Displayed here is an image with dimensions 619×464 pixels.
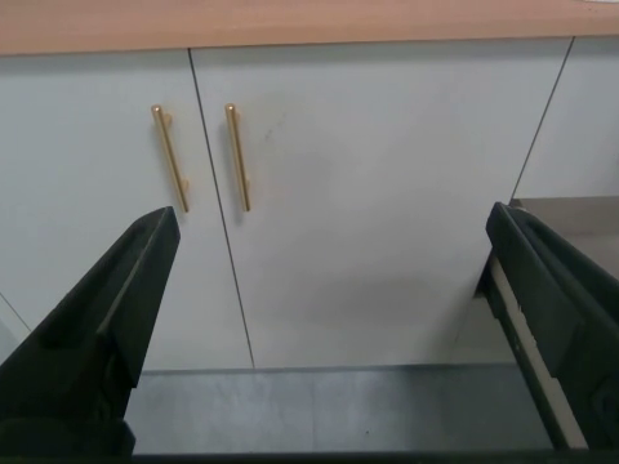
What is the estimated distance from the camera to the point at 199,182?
534 millimetres

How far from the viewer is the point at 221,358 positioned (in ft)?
2.727

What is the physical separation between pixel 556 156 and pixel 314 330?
47.6 cm

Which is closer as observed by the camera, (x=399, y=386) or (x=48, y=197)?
(x=48, y=197)

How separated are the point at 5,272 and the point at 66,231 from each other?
155 millimetres

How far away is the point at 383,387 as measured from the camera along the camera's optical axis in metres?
0.939

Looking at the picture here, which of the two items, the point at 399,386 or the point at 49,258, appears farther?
the point at 399,386

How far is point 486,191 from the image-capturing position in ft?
1.856

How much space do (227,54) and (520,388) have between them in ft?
3.033

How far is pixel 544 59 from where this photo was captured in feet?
1.459

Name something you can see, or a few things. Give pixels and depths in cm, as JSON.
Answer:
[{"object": "cabinet doors", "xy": [319, 193], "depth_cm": 55.6}]

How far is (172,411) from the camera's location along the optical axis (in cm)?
89.7

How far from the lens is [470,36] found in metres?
0.411

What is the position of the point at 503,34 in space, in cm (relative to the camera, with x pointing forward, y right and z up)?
(41.2, 18.9, 19.3)

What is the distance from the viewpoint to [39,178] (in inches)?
20.56

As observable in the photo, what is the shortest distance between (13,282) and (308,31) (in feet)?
1.971

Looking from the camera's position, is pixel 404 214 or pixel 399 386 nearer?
pixel 404 214

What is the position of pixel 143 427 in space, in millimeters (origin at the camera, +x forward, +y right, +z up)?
(874, -350, -412)
